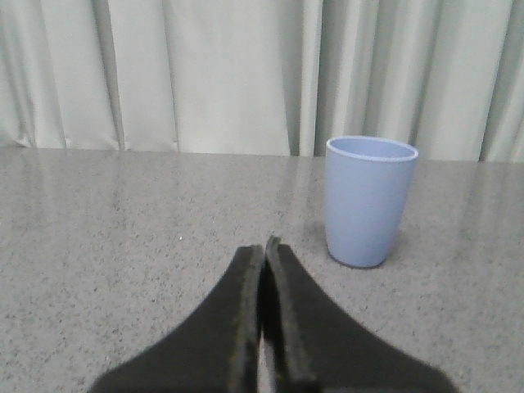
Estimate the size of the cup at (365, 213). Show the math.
Real size ≈ 12.4 cm
Edge pixels: (360, 267), (373, 138)
Apparent size = sqrt((373 - 360)^2 + (267 - 138)^2) = 130 px
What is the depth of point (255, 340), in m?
0.083
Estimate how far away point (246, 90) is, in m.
0.651
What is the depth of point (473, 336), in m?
0.289
